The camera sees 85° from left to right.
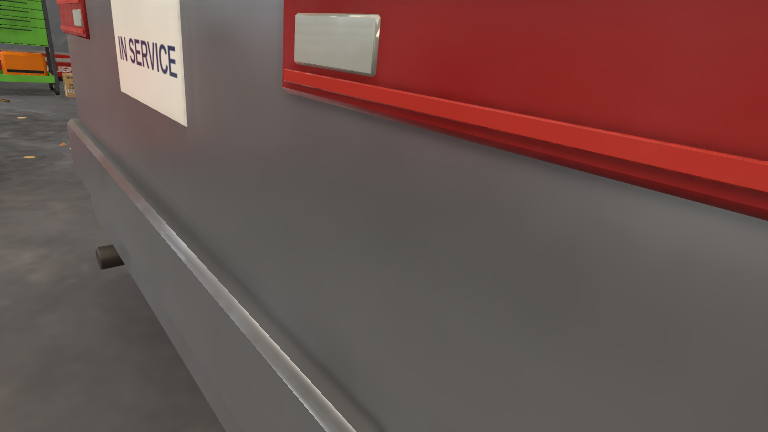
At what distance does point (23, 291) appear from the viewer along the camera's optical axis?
1.285m

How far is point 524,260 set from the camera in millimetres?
177

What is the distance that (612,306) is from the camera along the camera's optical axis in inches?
6.04

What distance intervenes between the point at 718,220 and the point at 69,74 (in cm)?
579.2

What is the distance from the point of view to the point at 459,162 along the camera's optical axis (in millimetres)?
194

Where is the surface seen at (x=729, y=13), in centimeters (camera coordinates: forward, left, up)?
(11.2, -9.2, 5.4)

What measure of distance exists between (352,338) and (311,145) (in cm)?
13.5

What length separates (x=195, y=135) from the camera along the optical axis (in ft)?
1.471

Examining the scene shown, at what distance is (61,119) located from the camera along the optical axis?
11.551 feet

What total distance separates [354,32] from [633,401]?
20.8 cm

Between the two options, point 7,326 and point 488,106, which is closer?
point 488,106

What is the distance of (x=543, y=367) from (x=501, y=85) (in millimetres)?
119

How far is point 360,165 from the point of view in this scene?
24.9 cm

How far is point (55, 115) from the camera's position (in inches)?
143.31

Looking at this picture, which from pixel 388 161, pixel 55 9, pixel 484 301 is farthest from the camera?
pixel 55 9

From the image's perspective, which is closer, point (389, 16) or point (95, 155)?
point (389, 16)

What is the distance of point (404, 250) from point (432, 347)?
55 millimetres

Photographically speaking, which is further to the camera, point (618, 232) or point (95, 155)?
point (95, 155)

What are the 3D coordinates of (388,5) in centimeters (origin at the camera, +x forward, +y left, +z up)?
(20.3, -0.2, 10.2)

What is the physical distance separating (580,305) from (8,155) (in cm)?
330.3

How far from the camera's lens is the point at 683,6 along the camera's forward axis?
11.9cm

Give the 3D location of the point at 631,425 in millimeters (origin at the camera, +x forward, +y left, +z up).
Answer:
(156, -92, -78)

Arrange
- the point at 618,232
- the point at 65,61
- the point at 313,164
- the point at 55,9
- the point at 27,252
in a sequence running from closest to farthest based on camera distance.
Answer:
the point at 618,232, the point at 313,164, the point at 27,252, the point at 65,61, the point at 55,9
